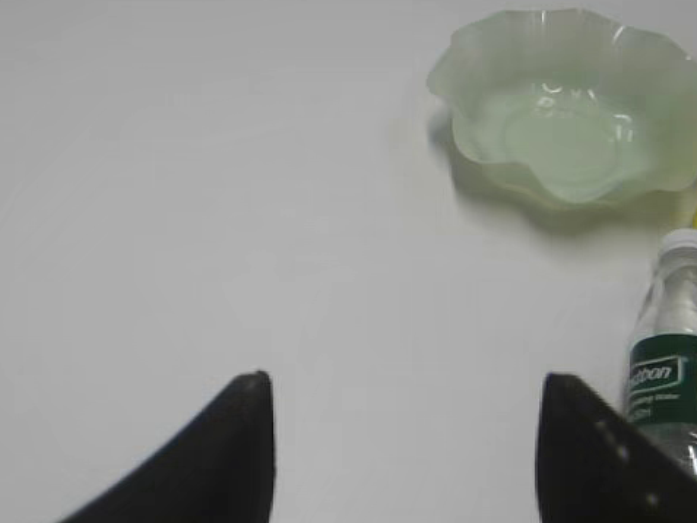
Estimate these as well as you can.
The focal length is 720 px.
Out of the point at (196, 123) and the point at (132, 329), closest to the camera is the point at (132, 329).
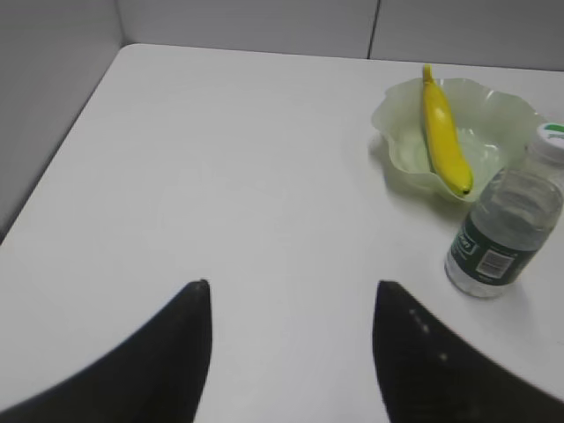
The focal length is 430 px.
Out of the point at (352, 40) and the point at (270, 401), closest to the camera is the point at (270, 401).
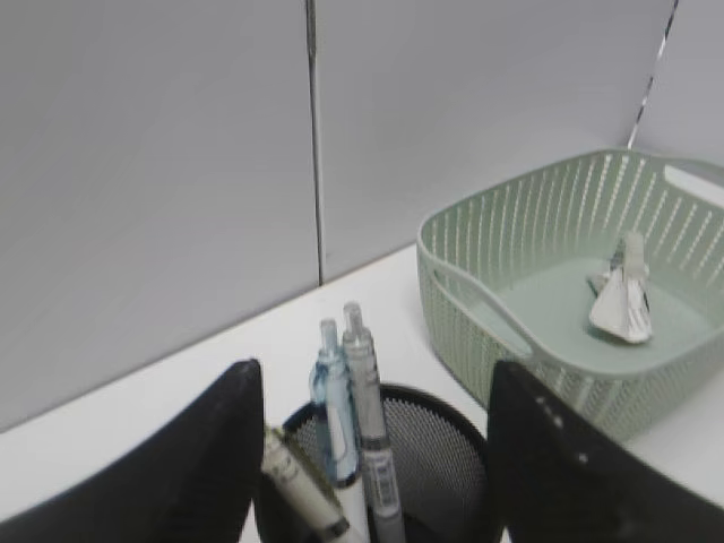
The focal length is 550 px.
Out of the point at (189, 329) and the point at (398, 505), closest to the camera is the point at (398, 505).
